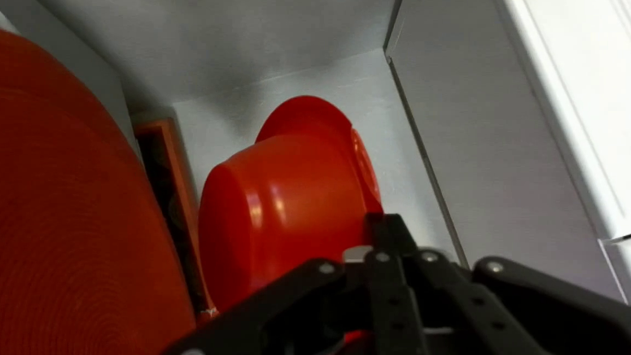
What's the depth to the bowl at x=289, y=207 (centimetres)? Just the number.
17.1
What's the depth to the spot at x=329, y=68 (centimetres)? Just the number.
63.0
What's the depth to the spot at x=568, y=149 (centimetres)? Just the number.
30.5
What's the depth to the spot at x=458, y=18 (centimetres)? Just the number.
40.6
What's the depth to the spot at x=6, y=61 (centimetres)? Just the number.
23.9
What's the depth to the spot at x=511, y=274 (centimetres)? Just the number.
11.4
